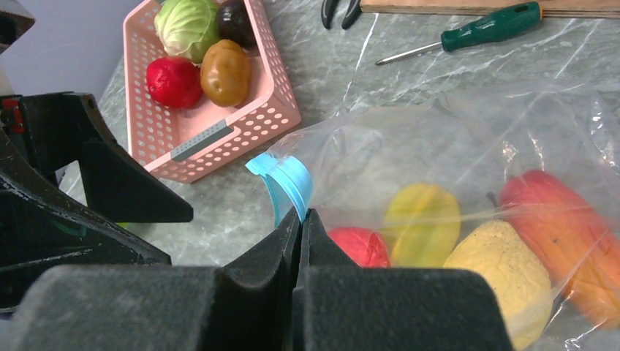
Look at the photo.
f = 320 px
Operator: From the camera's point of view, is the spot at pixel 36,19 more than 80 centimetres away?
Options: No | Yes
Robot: No
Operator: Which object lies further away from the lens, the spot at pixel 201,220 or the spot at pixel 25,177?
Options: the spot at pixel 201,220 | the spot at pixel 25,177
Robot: the spot at pixel 201,220
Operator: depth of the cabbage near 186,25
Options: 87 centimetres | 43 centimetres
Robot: 43 centimetres
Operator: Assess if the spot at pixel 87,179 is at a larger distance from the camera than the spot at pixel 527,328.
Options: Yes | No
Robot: Yes
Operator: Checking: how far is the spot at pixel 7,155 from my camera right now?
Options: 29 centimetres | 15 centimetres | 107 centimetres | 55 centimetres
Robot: 15 centimetres
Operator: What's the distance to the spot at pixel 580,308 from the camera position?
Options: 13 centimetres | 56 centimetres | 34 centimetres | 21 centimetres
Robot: 21 centimetres
